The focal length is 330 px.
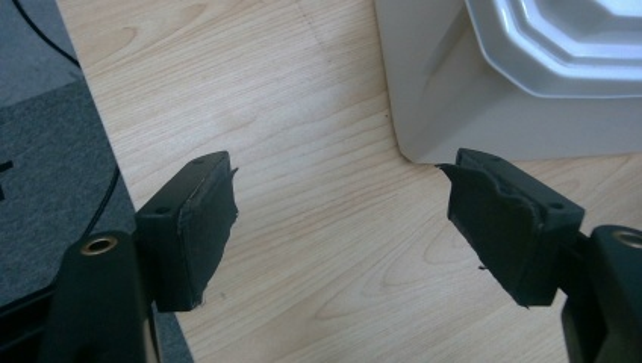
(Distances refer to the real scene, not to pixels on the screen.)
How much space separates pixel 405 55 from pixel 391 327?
0.161m

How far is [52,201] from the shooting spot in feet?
2.652

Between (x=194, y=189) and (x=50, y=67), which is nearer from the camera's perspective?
(x=194, y=189)

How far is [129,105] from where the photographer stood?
0.214 metres

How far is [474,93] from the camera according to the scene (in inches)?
5.10

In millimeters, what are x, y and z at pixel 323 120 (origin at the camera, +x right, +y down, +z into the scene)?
(1, -42, 223)

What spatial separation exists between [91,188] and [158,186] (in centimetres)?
78.3

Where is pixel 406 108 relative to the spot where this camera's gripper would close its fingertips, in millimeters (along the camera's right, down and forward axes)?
(45, -38, 84)

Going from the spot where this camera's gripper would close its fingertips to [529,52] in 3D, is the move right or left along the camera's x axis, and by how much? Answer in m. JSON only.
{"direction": "right", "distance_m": 0.055}

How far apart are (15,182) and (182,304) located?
3.388ft

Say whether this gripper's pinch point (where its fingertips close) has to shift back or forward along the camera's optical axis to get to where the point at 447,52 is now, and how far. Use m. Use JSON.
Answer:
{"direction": "forward", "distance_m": 0.029}

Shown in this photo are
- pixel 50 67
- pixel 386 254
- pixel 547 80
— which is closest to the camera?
pixel 547 80

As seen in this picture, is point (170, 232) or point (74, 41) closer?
point (170, 232)

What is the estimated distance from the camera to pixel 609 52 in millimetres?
91

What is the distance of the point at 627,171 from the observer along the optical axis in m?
0.235

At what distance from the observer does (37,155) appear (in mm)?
829

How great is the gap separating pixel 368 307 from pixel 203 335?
97mm

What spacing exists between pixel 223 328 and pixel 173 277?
5.13 inches

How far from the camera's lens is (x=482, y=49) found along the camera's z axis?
4.07 inches

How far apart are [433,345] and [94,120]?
97.3cm

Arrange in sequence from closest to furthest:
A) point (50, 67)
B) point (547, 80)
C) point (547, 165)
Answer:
1. point (547, 80)
2. point (547, 165)
3. point (50, 67)

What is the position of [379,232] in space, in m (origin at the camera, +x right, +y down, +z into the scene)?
(0.037, 0.032, 0.209)

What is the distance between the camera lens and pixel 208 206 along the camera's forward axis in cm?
8.6

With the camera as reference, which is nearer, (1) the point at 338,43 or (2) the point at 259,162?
(2) the point at 259,162

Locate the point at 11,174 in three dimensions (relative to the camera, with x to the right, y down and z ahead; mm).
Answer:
(-773, -18, 815)

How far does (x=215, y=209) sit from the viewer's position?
0.299 feet

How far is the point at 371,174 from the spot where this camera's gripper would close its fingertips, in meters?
0.113
